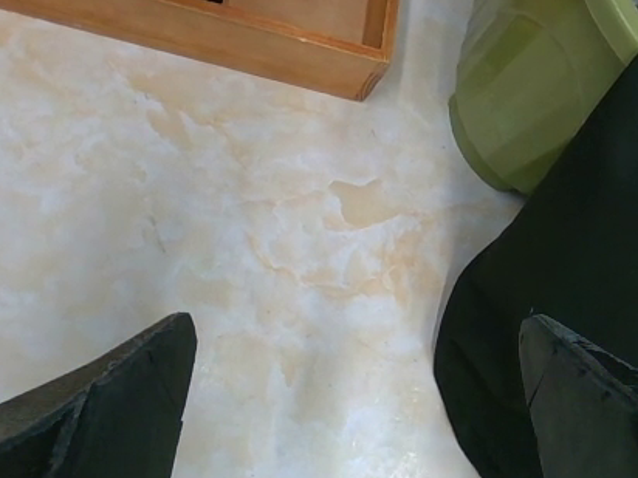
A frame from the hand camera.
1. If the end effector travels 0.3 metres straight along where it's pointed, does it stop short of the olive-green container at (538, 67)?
Nope.
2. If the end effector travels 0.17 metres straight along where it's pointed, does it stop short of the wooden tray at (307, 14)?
Yep.
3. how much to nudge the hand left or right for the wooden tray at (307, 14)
Left by 3.2 centimetres.
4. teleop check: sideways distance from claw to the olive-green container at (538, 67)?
Right by 8.0 centimetres.
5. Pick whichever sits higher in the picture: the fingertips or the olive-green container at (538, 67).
The olive-green container at (538, 67).
